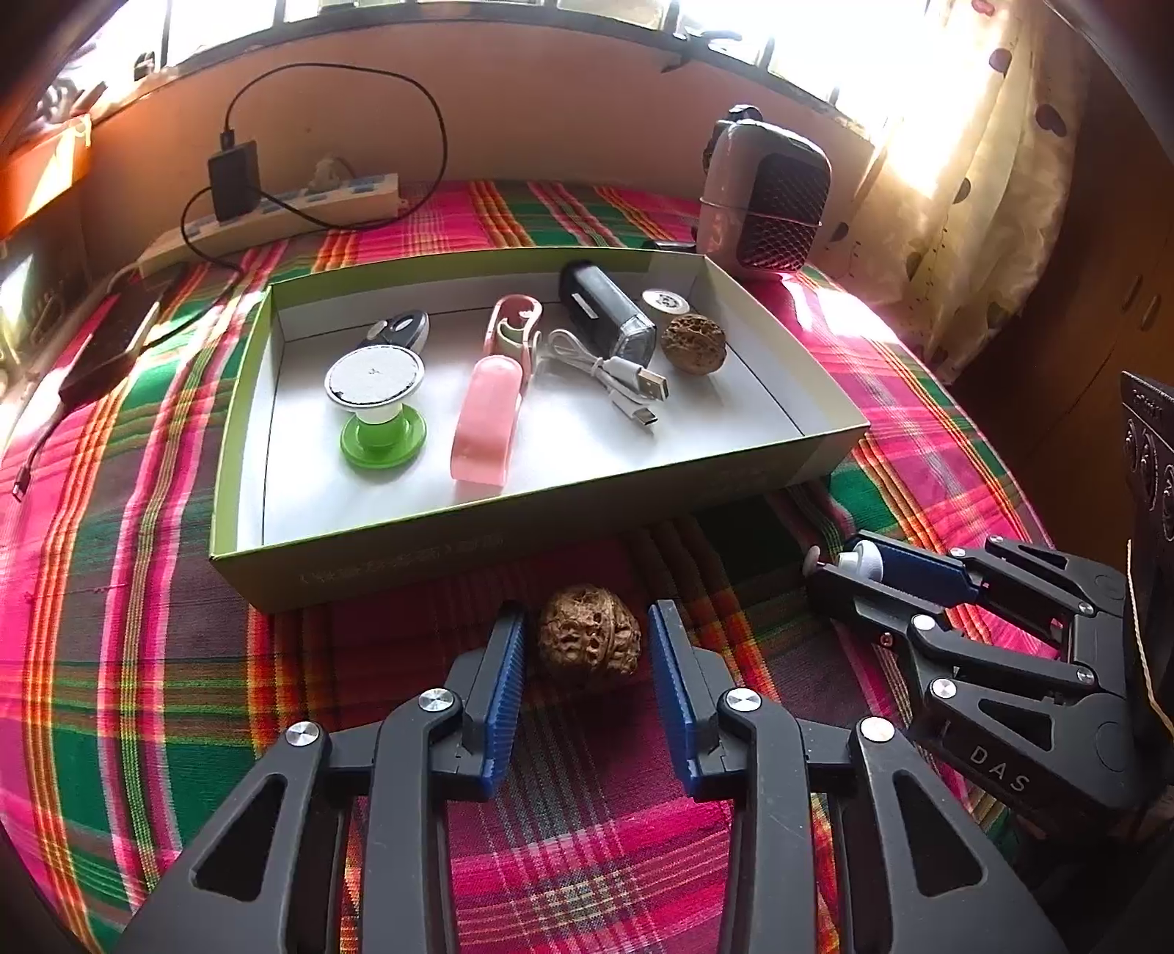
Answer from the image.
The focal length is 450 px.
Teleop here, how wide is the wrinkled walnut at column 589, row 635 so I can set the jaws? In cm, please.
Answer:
2.7 cm
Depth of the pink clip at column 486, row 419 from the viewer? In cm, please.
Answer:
14.1 cm
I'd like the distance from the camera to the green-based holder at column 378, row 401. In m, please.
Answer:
0.125 m
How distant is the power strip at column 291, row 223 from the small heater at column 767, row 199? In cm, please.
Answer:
36.7 cm
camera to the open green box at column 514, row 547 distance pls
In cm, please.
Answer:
13.1 cm
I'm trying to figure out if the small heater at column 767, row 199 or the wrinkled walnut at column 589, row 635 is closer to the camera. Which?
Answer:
The wrinkled walnut
